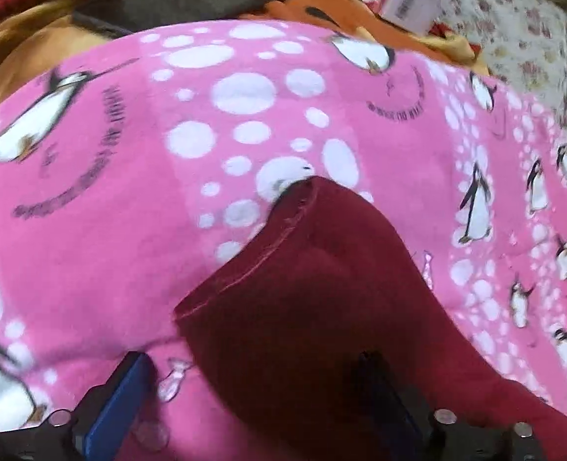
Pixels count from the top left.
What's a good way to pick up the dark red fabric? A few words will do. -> Gently pinch a fold and lift
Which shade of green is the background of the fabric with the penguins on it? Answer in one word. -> Pink
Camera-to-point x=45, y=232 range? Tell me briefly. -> 71 millimetres from the camera.
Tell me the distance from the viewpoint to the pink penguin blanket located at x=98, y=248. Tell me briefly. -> Approximately 77 millimetres.
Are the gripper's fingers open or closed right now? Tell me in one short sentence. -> The gripper is open, with its fingers apart.
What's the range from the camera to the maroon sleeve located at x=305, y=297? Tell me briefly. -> The depth is 96 millimetres.
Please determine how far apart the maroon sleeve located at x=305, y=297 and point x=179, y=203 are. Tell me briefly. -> About 49 millimetres, straight-line.
